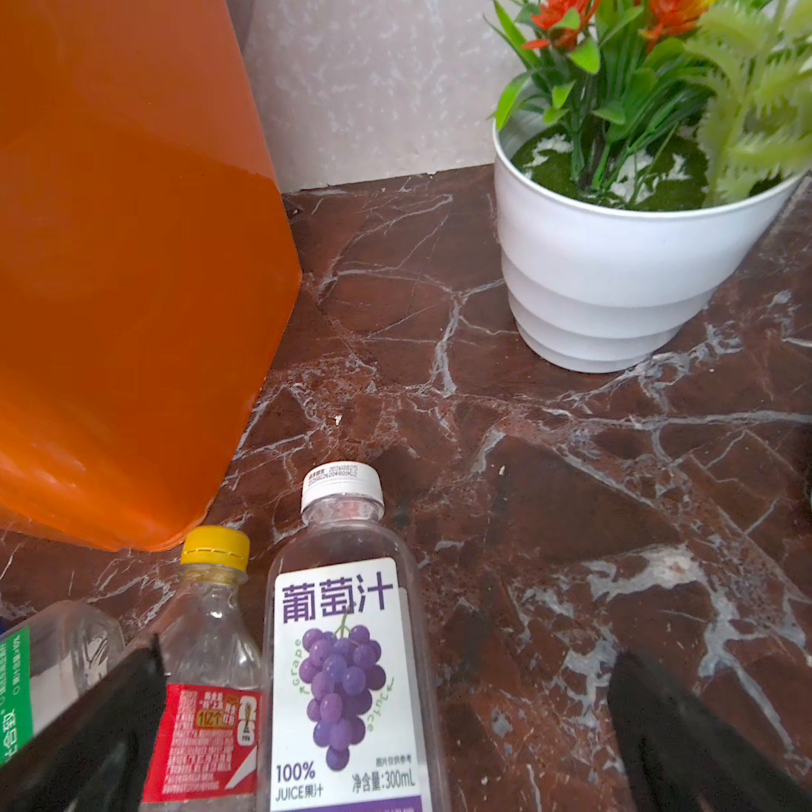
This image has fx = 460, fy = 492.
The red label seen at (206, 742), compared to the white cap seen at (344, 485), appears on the left side in the image.
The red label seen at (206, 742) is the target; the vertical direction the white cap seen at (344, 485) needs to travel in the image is down.
